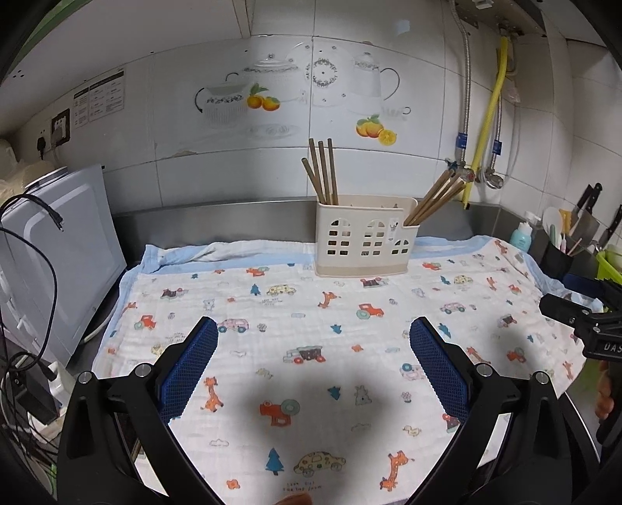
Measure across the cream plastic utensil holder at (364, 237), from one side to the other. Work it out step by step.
True size ≈ 15.5 cm
Opposite edges: (365, 276), (368, 195)
Size in pixels = √((368 - 365)² + (276 - 195)²) = 81 px
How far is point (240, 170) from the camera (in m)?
0.46
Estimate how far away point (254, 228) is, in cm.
49.6
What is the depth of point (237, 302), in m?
0.38
